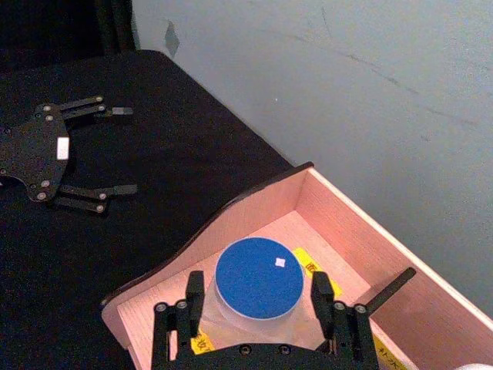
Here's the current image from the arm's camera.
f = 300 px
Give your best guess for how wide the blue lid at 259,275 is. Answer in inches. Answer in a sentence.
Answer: For the blue lid at 259,275, the width is 2.0 inches.
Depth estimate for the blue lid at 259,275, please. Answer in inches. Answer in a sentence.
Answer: Along the camera's viewing axis, the blue lid at 259,275 is 7.0 inches out.
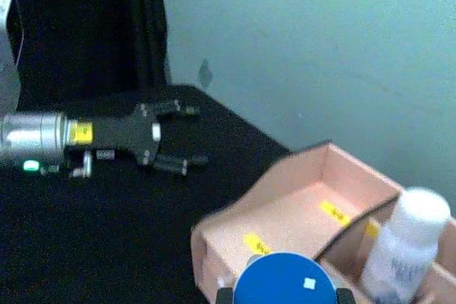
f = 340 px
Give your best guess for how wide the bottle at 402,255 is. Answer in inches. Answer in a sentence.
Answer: For the bottle at 402,255, the width is 1.6 inches.
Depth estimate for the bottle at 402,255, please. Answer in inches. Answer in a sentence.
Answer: Along the camera's viewing axis, the bottle at 402,255 is 9.5 inches out.
